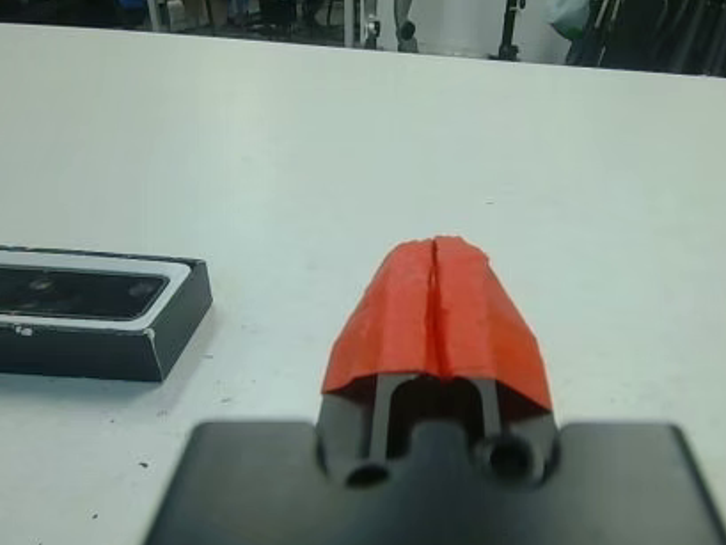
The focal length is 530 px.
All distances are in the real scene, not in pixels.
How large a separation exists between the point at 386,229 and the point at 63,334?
0.494ft

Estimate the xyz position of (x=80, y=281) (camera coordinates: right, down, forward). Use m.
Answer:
(-0.099, 0.004, 0.202)

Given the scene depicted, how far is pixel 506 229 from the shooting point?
0.279 m

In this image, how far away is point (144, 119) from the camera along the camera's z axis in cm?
40.6

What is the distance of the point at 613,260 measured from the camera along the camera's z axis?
25.4 cm

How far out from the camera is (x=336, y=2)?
332.5 cm

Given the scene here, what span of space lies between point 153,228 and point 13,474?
0.468 ft

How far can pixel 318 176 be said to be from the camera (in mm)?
332

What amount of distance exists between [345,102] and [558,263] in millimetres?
269

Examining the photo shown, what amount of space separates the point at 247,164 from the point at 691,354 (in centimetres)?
27.0

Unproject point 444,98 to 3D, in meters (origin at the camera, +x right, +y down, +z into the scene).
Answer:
(0.073, -0.155, 0.476)

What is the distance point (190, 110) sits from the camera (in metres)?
0.424

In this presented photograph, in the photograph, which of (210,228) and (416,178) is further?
(416,178)

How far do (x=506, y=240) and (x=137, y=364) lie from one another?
178 millimetres

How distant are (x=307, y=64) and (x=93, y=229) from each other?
1.128 feet

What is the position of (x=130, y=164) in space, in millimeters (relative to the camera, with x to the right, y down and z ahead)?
(-138, -64, 342)

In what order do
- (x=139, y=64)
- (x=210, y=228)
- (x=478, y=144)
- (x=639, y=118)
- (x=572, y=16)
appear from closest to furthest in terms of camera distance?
(x=210, y=228)
(x=478, y=144)
(x=639, y=118)
(x=139, y=64)
(x=572, y=16)

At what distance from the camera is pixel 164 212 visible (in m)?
0.290

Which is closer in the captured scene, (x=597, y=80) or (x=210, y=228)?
(x=210, y=228)

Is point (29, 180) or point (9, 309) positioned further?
point (29, 180)

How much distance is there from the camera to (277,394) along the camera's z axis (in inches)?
7.15

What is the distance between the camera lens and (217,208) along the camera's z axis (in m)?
0.295

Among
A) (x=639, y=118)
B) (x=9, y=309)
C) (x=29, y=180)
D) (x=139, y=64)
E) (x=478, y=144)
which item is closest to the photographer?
(x=9, y=309)
